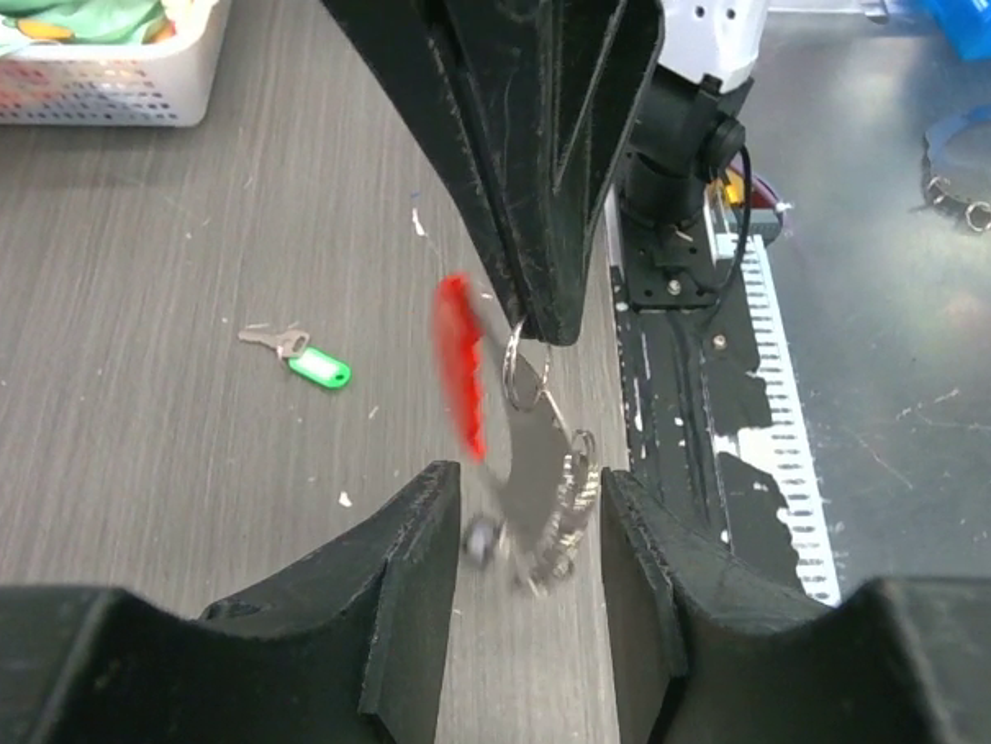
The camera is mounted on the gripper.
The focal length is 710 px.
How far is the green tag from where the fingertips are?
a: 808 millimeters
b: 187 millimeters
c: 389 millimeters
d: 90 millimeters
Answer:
c
